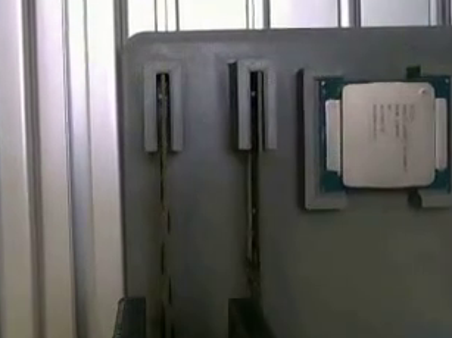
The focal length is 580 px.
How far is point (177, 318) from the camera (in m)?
0.246
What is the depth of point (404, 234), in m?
0.245
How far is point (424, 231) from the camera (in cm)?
24.5
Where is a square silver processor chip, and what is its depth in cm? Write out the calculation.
Pixel: (389, 118)
Edges: (388, 83), (388, 187)
Size in pixels = 187 - 83 = 104 px
Actual size ≈ 4.2 cm
Distance = focal length × actual size / size in pixels = 580 × 4.2 / 104 = 23.4 cm
